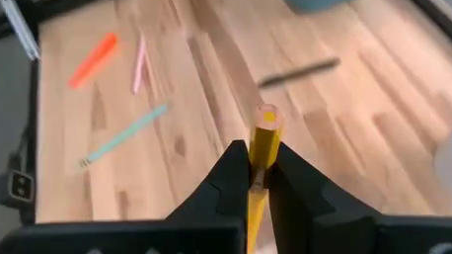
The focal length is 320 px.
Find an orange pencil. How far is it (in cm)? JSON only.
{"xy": [107, 45], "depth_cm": 66.8}
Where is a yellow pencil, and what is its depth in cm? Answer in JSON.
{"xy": [268, 121], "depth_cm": 8.3}
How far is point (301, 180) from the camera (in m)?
0.076
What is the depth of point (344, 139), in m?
0.472
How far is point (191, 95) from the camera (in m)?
0.564
